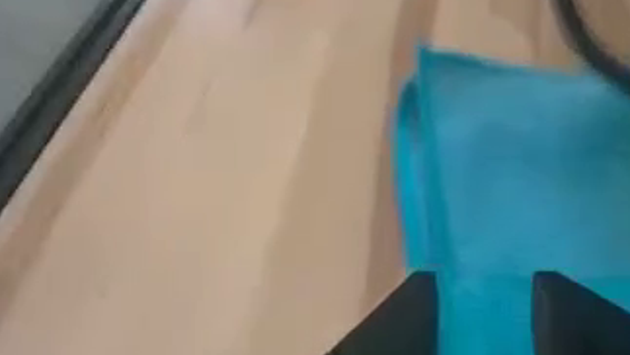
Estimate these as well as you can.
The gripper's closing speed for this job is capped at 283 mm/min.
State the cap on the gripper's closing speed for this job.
The gripper's closing speed is capped at 283 mm/min.
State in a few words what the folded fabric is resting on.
On a wooden surface
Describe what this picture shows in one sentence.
A blurry close-up shows a folded blue cloth on a light wooden surface, with dark gripper fingers at the bottom edge and a dark strip at the upper left.
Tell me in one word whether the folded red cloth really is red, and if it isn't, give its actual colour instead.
Blue
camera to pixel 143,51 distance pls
29.2 cm
